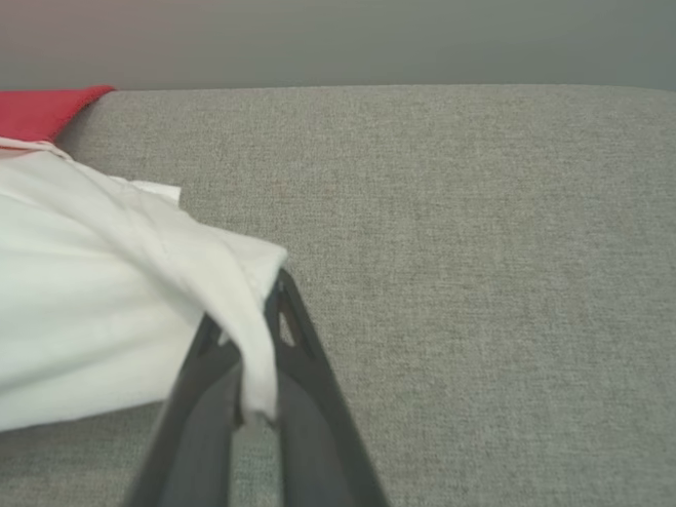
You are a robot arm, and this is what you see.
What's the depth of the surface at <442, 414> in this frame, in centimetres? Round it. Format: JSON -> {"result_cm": 18}
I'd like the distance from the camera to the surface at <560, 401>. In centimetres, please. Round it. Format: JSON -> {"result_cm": 19}
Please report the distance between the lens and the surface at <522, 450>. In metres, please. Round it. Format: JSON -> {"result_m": 0.18}
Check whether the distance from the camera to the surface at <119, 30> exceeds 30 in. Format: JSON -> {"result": false}
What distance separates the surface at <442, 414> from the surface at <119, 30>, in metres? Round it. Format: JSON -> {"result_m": 0.39}
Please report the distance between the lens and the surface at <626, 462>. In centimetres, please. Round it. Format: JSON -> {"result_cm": 18}
